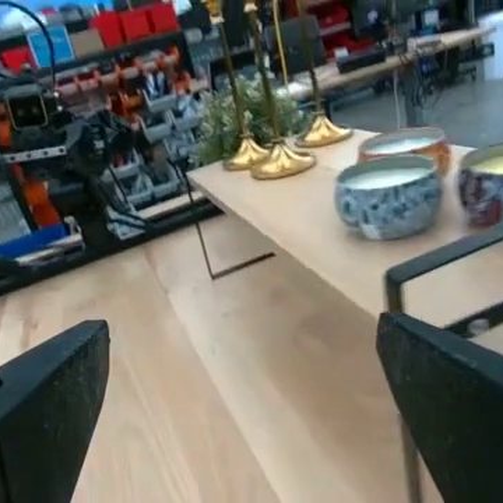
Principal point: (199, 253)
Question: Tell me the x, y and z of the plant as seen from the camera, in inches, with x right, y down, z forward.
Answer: (1.1, -6.3, 26.3)

